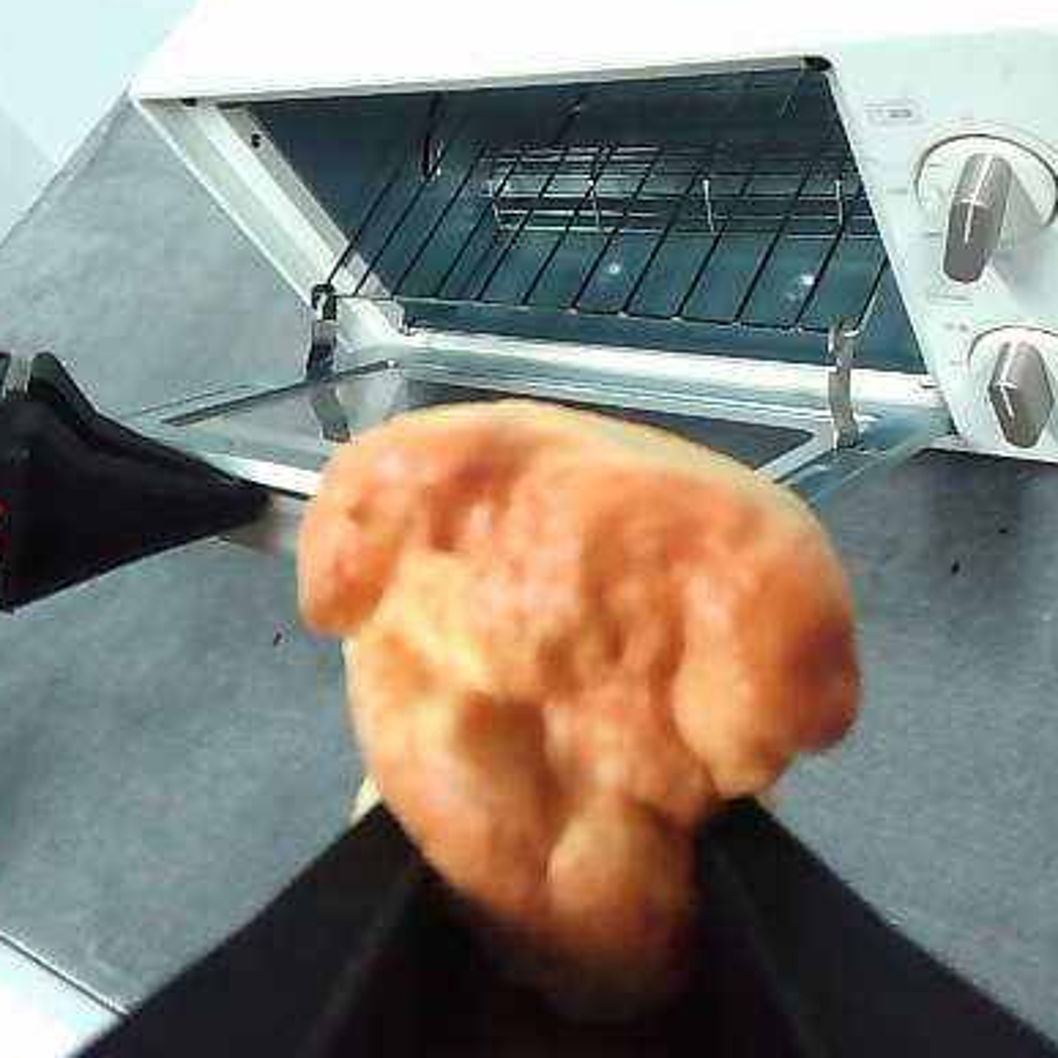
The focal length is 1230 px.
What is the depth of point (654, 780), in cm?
9.1
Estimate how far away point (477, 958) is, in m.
0.10
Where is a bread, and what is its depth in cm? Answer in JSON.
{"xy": [594, 619], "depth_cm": 9.1}
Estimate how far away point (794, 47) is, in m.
0.31
